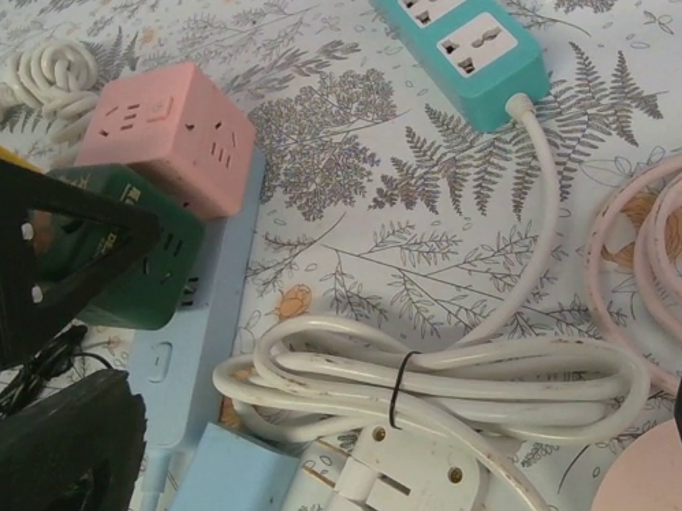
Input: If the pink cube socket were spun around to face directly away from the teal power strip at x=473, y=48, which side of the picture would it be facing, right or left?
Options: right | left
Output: left
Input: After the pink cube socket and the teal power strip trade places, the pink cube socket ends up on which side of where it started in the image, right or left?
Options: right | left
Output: right
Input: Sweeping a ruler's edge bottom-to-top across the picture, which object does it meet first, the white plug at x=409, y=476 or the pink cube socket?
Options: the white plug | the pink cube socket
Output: the white plug
